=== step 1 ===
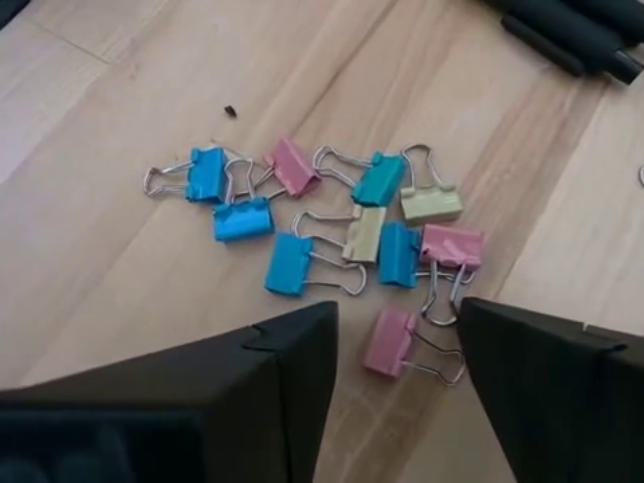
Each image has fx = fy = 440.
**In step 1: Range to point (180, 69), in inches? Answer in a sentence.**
The depth is 5.7 inches.

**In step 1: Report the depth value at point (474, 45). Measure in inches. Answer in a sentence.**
Its depth is about 5.2 inches.

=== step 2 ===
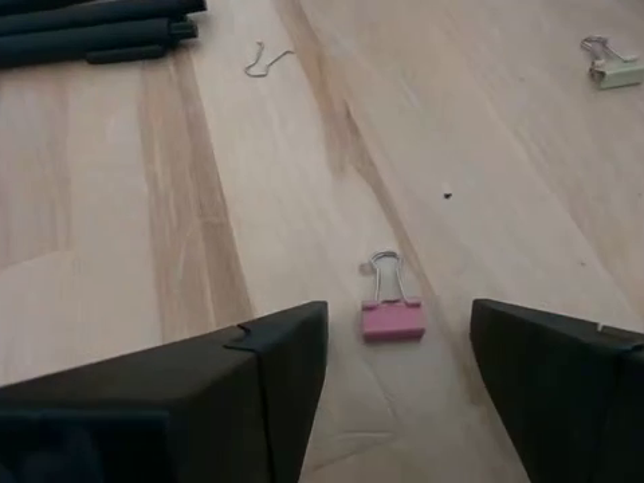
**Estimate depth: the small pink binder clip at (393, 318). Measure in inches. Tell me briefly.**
About 4.4 inches.

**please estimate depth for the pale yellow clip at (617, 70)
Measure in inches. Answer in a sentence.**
It's roughly 5.4 inches from the lens.

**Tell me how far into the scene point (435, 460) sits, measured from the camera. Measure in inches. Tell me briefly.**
Looks like 3.8 inches.

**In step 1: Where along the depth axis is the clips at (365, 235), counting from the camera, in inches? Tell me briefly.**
4.7 inches, roughly.

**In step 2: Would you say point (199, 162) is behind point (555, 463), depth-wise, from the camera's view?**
Yes

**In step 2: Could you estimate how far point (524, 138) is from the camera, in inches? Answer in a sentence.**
I'd say 5.3 inches.

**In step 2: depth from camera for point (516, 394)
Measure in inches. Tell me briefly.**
About 3.3 inches.

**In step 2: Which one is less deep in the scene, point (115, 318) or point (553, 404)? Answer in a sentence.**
The nearer one is point (553, 404).

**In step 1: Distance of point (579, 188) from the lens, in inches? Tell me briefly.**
Close to 4.6 inches.

